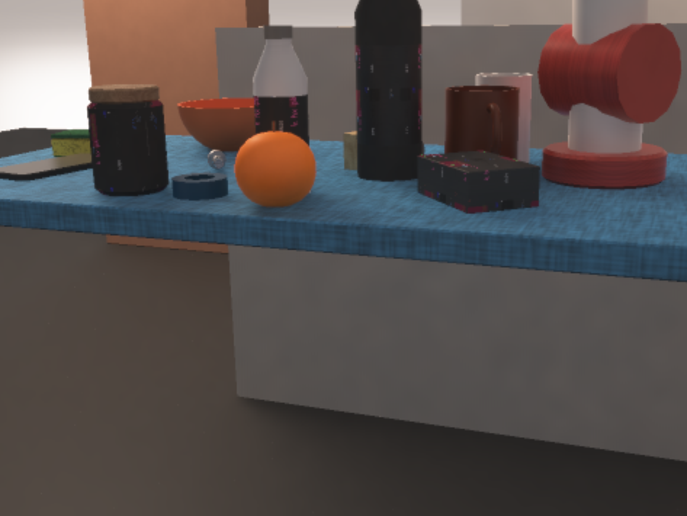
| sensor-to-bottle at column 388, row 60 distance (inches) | 39 |
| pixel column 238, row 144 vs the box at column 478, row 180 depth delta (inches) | 16 |
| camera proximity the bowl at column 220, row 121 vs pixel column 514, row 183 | pixel column 514, row 183 |
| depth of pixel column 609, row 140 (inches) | 37 |
